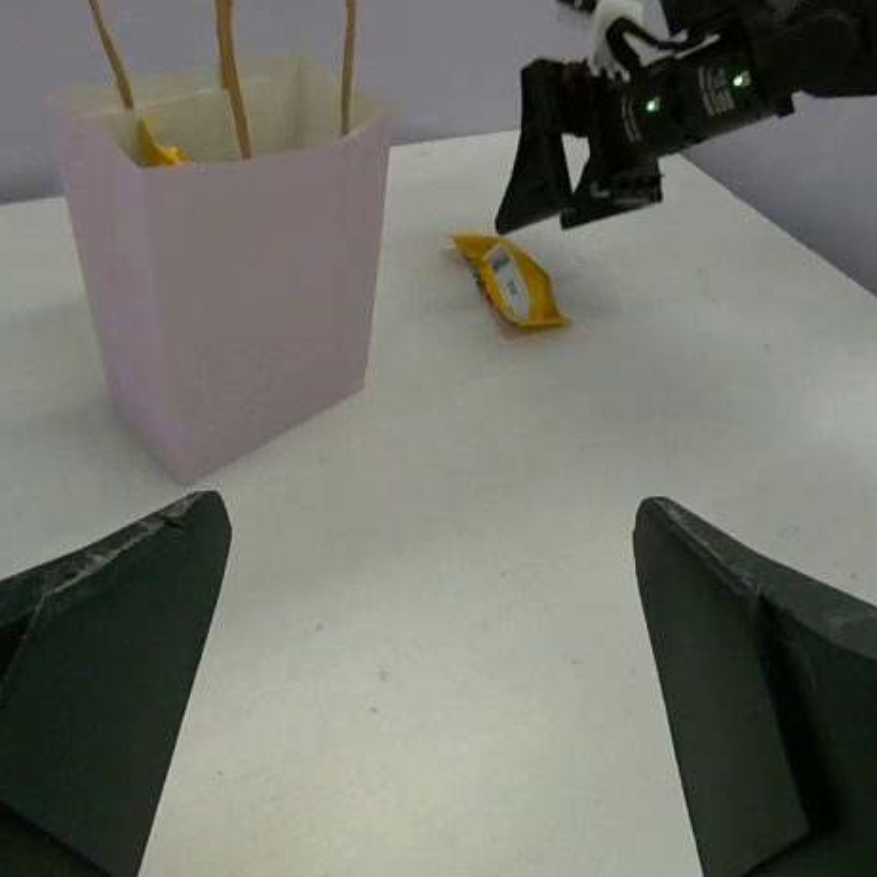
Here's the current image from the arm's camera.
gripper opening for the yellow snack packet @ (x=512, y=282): 5 centimetres
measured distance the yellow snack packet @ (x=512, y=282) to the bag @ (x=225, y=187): 31 centimetres
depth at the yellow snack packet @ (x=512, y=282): 61 centimetres
